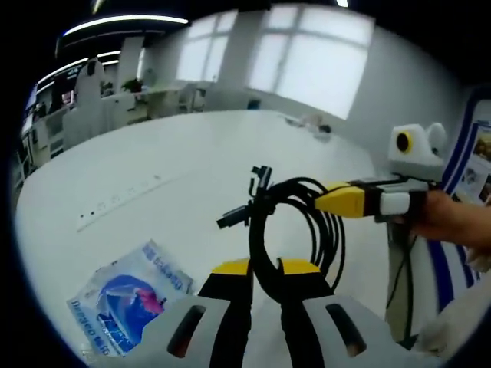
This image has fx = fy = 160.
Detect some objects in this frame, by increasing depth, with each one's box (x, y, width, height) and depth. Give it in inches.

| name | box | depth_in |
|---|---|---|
| white chair | [178, 83, 19, 30] | 91.0 |
| white chair | [192, 88, 14, 24] | 93.6 |

